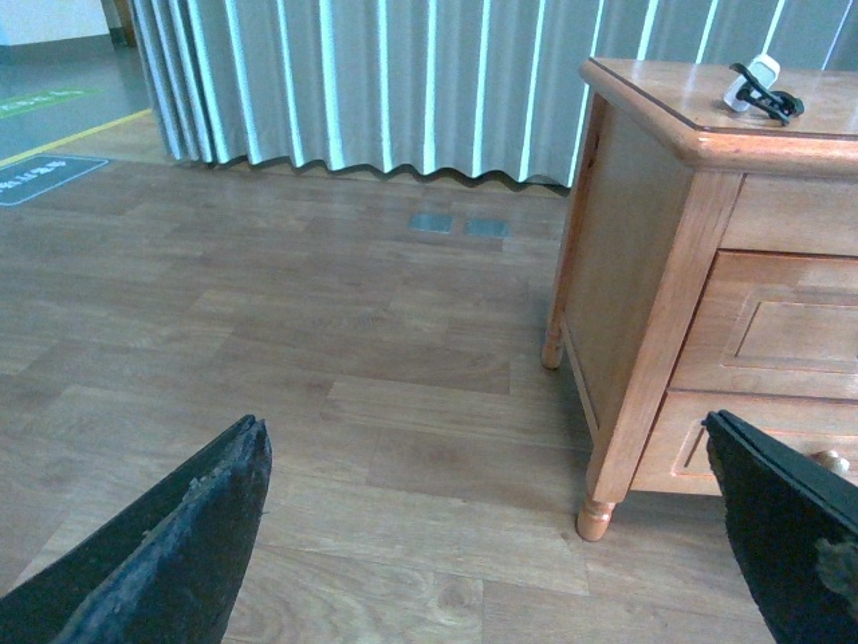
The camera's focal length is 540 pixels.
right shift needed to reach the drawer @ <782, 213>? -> yes
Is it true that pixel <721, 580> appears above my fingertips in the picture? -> no
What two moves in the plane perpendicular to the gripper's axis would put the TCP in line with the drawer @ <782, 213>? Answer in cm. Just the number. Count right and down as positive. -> (26.6, 6.2)
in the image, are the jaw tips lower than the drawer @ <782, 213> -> yes
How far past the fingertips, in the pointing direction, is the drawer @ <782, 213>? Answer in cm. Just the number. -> 32.4
